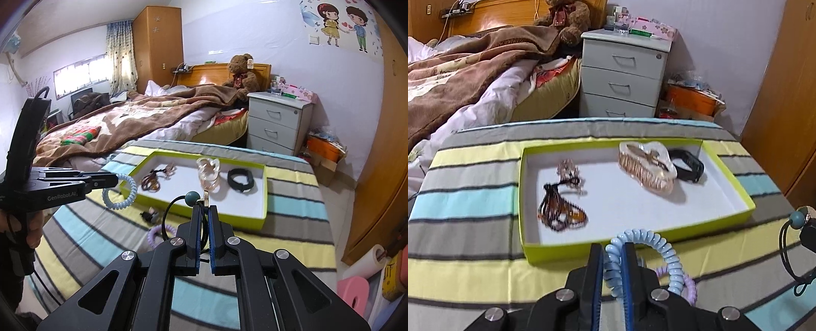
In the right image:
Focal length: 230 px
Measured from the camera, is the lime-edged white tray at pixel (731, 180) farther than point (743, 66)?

no

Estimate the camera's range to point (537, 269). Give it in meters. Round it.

around 0.19 meters

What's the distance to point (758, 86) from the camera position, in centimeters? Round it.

around 123 centimeters

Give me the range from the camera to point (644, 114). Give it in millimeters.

around 1112 millimeters

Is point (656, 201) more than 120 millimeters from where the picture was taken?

yes

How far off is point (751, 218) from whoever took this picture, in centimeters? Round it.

around 28 centimeters

